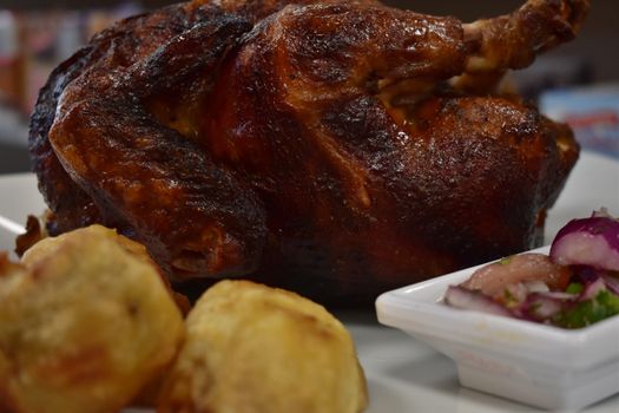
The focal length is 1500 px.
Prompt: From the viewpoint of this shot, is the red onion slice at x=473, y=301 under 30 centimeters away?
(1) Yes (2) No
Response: 2

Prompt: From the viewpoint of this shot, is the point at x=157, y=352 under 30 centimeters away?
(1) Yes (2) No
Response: 2

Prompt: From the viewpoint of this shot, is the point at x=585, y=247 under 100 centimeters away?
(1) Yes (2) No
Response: 1

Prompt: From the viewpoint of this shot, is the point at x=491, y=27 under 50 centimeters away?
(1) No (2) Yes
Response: 1

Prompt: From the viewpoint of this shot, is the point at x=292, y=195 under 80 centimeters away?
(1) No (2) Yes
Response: 2

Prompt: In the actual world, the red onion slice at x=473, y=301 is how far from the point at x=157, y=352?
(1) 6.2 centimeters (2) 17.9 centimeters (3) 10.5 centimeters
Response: 3

